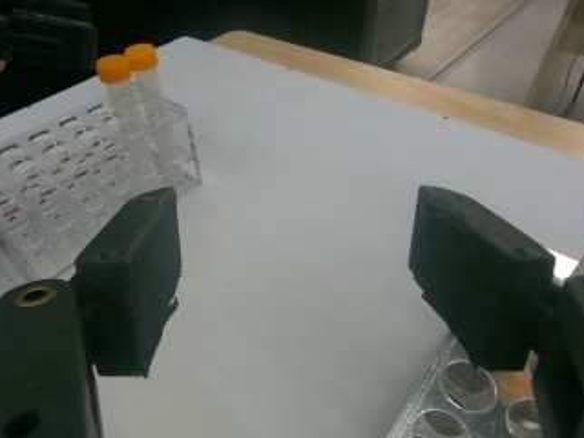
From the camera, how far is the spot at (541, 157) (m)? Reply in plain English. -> Seen from the camera, the spot at (541, 157) lies at a depth of 0.363 m.
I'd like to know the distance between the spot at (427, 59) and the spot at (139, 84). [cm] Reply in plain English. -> Between the spot at (427, 59) and the spot at (139, 84), the distance is 209.5 cm.
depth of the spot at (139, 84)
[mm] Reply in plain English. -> The spot at (139, 84) appears at a camera distance of 269 mm.
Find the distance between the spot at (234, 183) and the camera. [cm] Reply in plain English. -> The distance from the camera to the spot at (234, 183) is 34.6 cm.
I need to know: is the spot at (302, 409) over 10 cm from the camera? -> yes
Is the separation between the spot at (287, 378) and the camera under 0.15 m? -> no
